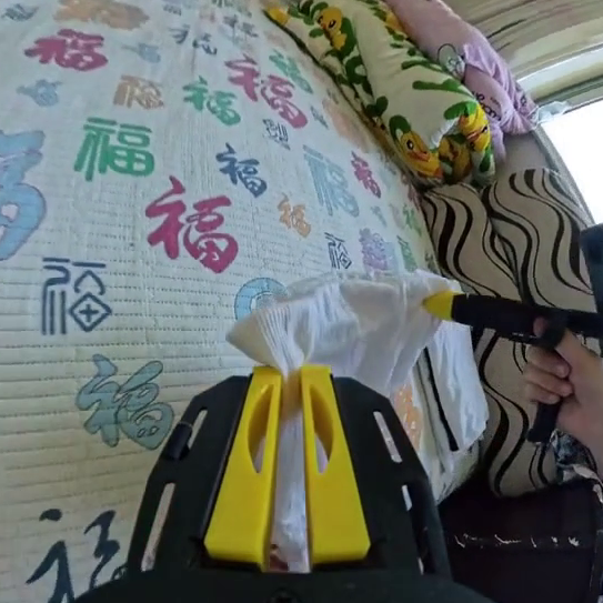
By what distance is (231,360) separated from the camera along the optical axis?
0.265 meters

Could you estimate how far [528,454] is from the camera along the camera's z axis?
0.564m

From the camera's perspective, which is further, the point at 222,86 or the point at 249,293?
the point at 222,86

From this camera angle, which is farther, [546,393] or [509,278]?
[509,278]

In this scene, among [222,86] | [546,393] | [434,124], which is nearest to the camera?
[546,393]

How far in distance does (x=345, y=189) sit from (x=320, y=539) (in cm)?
56.0

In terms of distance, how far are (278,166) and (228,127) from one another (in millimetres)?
86

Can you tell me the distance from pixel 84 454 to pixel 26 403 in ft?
0.175

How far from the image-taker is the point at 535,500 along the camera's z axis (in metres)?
0.500

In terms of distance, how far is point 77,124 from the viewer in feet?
0.774

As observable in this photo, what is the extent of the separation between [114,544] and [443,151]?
1093mm

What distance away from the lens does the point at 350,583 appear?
0.132ft

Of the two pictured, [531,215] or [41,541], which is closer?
[41,541]

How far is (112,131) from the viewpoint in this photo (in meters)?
0.261

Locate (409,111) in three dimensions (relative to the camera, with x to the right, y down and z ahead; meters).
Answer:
(0.275, -0.502, 0.716)

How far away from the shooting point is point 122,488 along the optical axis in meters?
0.169

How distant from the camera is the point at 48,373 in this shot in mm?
163

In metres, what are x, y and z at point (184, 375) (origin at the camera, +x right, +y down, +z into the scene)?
(-0.093, 0.057, 0.231)

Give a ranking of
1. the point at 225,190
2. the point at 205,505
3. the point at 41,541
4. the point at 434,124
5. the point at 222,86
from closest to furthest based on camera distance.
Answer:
1. the point at 205,505
2. the point at 41,541
3. the point at 225,190
4. the point at 222,86
5. the point at 434,124

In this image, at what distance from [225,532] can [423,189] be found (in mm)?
1042

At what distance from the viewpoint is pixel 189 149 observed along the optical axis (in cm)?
31.8

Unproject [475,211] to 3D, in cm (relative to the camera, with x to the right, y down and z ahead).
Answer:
(49.4, -27.3, 80.6)

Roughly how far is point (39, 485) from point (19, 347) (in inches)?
3.67
